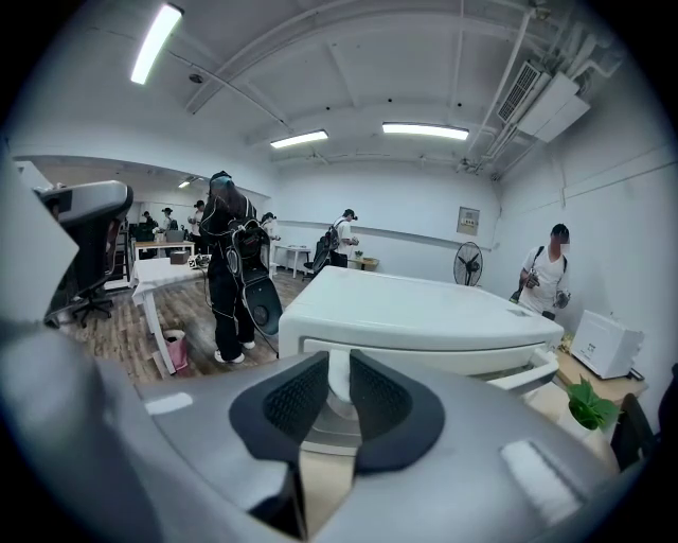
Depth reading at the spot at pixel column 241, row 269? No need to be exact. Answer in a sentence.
It's roughly 1.0 m from the lens.

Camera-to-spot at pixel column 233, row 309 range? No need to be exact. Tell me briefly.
1.1 m or so.

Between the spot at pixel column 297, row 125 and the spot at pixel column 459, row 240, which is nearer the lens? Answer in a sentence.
The spot at pixel column 297, row 125 is closer.

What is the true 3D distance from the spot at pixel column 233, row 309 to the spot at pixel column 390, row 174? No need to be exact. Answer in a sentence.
That's roughly 3.9 m.

